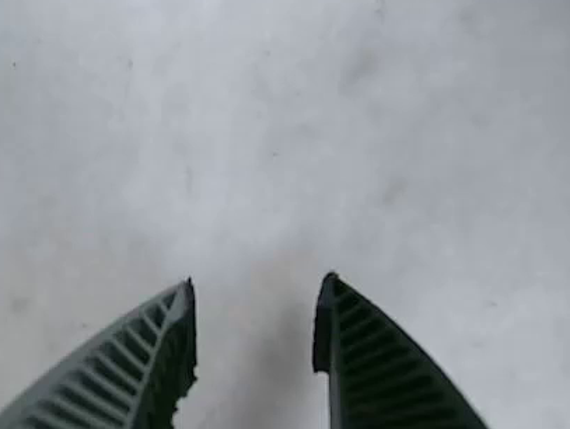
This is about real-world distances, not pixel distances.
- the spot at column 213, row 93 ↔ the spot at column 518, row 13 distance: 7.1 cm
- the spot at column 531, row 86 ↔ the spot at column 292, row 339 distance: 7.5 cm
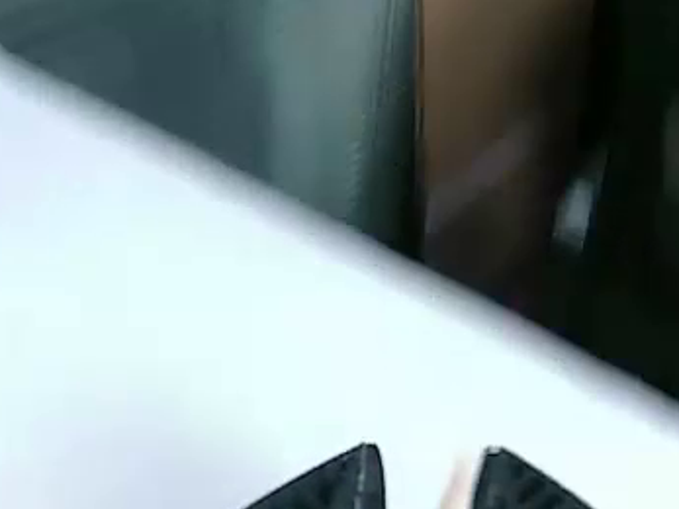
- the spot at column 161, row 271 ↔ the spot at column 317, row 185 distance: 71.3 cm
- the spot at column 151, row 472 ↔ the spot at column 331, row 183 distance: 84.9 cm
